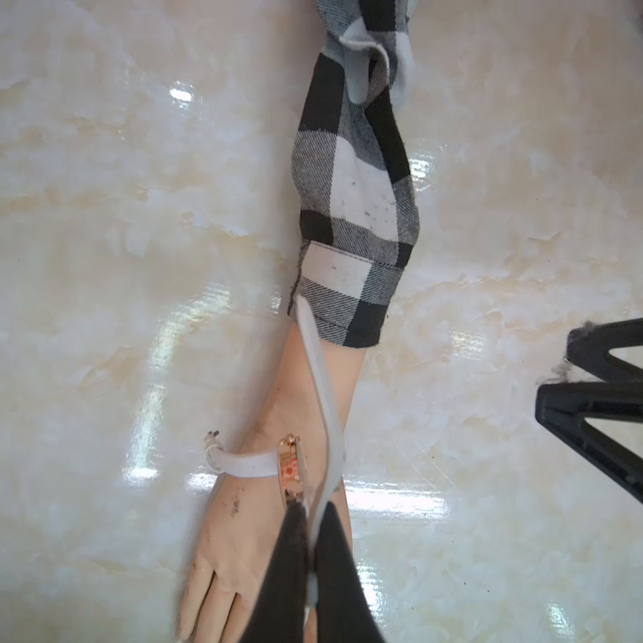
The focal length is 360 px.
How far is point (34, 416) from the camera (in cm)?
20.3
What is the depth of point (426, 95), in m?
0.234
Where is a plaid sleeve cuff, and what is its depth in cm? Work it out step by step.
Location: (352, 172)
Opposite edges: (292, 172), (409, 174)
Span in the image = sqrt((409 - 292)**2 + (174 - 172)**2) = 117 px
Real span ~ 5.8 cm
Distance = focal length * real span / span in the image = 360 * 5.8 / 117 = 17.8 cm
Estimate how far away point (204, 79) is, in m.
0.211
